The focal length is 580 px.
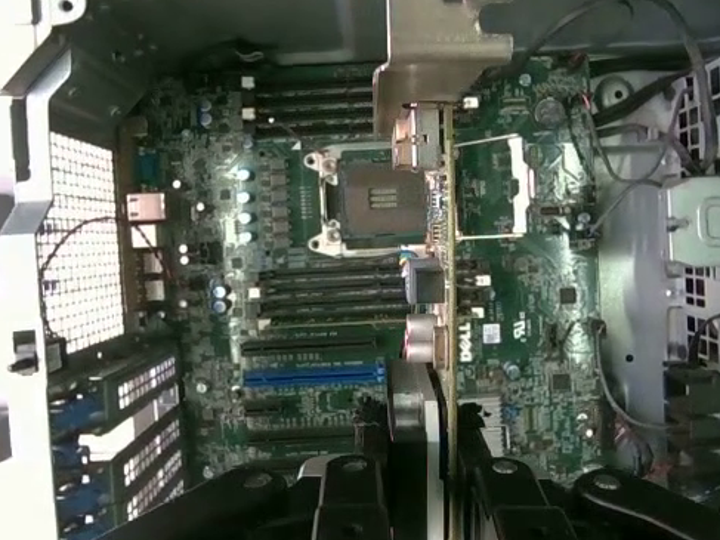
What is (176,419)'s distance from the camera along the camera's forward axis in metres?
0.394

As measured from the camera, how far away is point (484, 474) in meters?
0.107

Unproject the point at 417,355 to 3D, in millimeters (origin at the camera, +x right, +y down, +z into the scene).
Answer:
(15, 22, 150)

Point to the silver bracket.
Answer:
(435, 56)

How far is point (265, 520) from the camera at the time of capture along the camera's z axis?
0.320 ft

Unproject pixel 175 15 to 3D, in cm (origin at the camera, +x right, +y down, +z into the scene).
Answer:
(-9.2, -12.7, 28.8)

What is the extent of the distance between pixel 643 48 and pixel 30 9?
0.356 meters

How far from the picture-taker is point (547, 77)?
15.13 inches

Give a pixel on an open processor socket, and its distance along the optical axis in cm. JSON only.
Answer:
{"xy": [374, 201], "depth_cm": 39.2}

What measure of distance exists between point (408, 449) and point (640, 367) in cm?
33.8

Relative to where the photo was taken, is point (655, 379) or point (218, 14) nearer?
point (218, 14)

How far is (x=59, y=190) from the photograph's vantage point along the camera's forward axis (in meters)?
0.301

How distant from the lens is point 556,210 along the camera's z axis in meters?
0.381

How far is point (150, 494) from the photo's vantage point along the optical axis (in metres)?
0.345

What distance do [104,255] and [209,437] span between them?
5.76 inches

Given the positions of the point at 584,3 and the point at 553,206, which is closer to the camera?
the point at 584,3

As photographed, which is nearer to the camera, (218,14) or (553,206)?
(218,14)

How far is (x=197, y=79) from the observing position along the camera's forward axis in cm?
39.3

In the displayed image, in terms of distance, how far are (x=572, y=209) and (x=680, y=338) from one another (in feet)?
0.405
